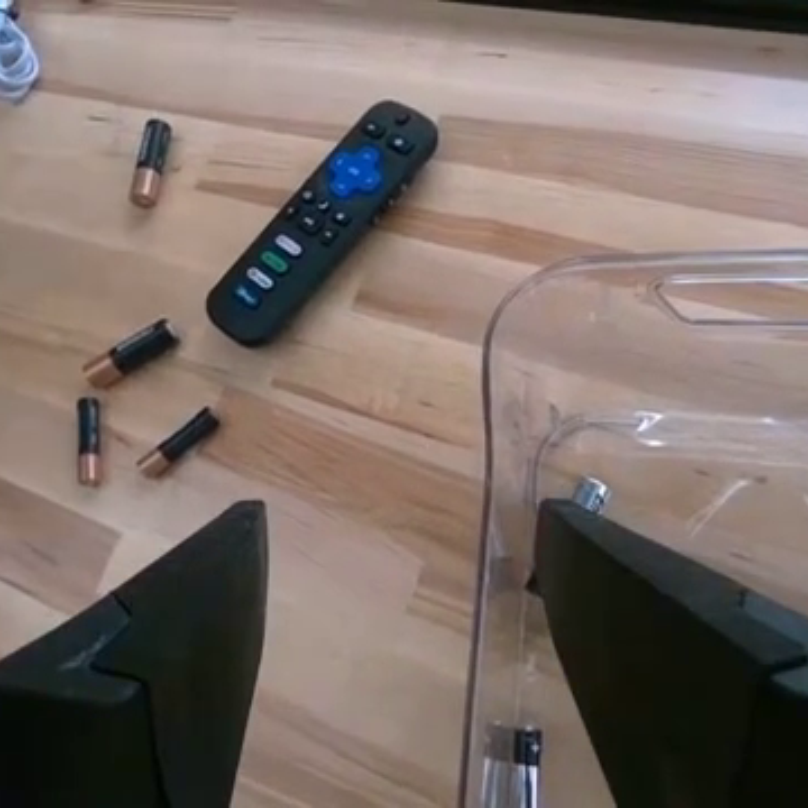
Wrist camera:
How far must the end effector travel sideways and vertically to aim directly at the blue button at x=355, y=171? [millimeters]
Roughly 5 millimeters left and 38 millimeters up.

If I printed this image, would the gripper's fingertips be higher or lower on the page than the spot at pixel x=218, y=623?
The gripper's fingertips are higher in the image.

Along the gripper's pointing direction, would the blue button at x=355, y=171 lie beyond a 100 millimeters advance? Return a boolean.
true

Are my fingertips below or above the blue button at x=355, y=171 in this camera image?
In the camera image, the fingertips are below the blue button at x=355, y=171.

